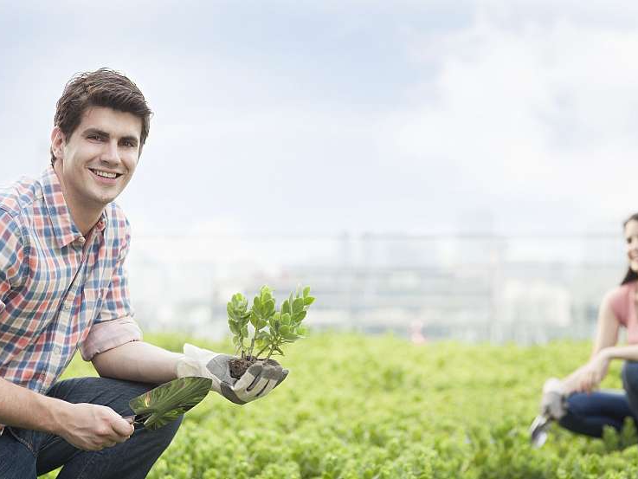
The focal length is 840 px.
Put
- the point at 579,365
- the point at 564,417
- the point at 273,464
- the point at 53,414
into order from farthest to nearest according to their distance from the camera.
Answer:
the point at 579,365 → the point at 564,417 → the point at 273,464 → the point at 53,414

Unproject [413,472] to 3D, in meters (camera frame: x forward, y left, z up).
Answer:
(3.63, -0.41, -1.01)

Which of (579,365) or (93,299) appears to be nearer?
(93,299)

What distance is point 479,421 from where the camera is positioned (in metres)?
5.59

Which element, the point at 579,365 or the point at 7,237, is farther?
the point at 579,365

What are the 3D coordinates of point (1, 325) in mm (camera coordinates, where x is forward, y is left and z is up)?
(2444, 922, -249)

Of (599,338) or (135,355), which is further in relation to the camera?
(599,338)

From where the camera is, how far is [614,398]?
475 cm

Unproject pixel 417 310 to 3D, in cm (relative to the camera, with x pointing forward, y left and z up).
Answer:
(1255, -147, -106)

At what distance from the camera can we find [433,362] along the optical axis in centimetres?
886

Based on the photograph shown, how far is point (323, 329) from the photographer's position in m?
11.8

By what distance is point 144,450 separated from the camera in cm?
271

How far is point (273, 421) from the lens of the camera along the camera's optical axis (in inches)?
217

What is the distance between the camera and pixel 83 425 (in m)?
2.33

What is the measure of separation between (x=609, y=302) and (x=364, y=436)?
158cm

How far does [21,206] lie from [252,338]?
780 millimetres

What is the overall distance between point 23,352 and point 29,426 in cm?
29

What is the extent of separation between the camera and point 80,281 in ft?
8.64

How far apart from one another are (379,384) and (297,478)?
13.4ft

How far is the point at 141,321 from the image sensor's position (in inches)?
510

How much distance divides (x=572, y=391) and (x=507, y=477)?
947 mm

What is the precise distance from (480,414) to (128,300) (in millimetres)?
3716

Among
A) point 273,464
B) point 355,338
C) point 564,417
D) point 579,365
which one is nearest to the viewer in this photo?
point 273,464
